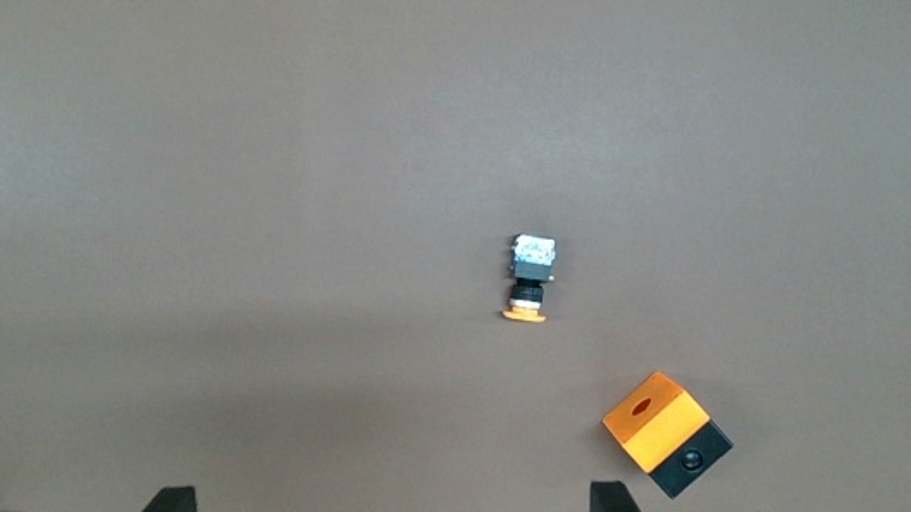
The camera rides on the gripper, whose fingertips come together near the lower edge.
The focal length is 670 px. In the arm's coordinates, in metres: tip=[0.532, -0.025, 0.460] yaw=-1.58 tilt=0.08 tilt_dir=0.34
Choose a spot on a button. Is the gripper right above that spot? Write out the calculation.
Button: at (531, 278)
Spot straight below the gripper: (435, 296)
Offset right in the image ≈ 0.086 m
Offset up in the image ≈ 0.019 m
Image right, in the arm's axes = (cos(yaw), sin(yaw)) = (cos(-1.58), sin(-1.58)) = (-0.009, -1.000)
Image up, in the arm's axes = (-sin(yaw), cos(yaw)) = (1.000, -0.009)
Move = offset right × image right + offset up × image up = 0.086 × (-0.009, -1.000) + 0.019 × (1.000, -0.009) = (0.018, -0.086) m
Goal = tip + move = (0.532, -0.025) + (0.018, -0.086) = (0.550, -0.111) m
Length of the move = √(0.018² + (-0.086)²) = 0.088 m
Lined up (within 0.02 m)? 0.088 ≥ 0.02, so no
